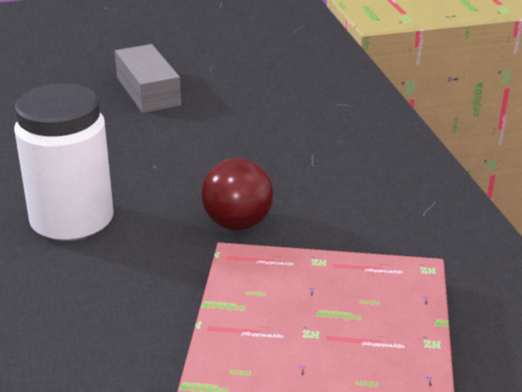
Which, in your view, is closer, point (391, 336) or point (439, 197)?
point (391, 336)

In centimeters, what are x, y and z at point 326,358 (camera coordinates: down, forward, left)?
(10.2, 57.9, -4.1)

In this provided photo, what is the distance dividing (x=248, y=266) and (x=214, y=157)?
0.196 metres

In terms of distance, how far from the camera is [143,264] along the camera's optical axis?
697mm

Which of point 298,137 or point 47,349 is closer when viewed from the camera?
point 47,349

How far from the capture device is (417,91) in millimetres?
1720

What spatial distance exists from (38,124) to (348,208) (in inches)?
10.23

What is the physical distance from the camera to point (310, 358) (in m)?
0.578

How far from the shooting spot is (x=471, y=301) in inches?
26.03

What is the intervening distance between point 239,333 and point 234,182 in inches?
5.61

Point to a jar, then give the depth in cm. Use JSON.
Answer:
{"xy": [64, 161], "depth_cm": 67.6}

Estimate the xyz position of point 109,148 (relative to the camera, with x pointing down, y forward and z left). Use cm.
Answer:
(-4.4, 84.4, 13.9)

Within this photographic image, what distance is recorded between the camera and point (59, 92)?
696mm

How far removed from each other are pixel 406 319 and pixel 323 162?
0.805 feet

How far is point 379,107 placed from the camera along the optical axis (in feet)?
2.998

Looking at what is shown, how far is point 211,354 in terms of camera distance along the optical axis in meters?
0.581

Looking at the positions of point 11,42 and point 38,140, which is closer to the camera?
point 38,140

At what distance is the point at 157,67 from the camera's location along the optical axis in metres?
0.917
